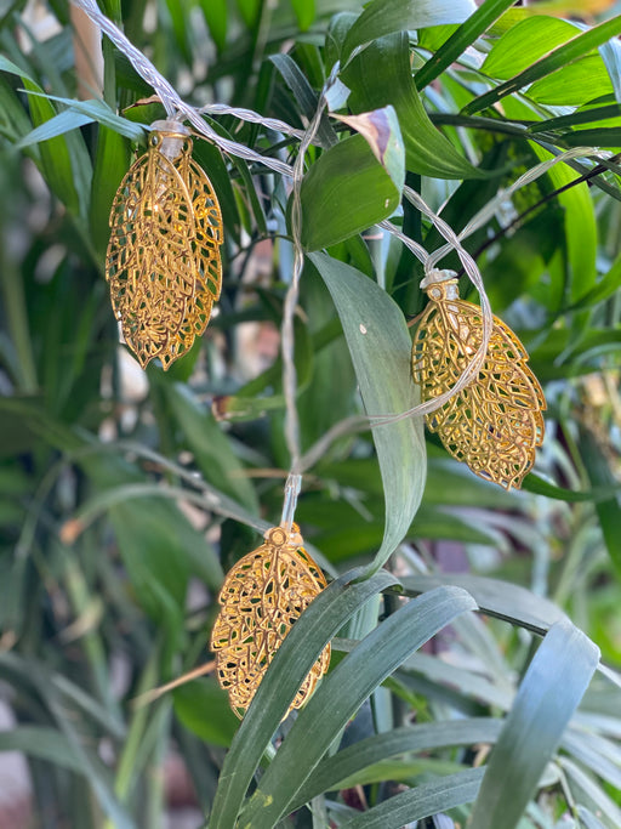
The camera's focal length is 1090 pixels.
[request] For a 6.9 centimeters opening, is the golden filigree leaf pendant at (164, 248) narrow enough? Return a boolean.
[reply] true
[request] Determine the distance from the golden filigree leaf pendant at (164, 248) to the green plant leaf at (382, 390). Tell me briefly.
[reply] The distance is about 6.9 centimeters.
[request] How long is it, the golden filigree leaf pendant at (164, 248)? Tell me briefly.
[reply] Somewhere around 6.5 centimeters.
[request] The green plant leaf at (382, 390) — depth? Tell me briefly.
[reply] That's 27.6 centimeters.
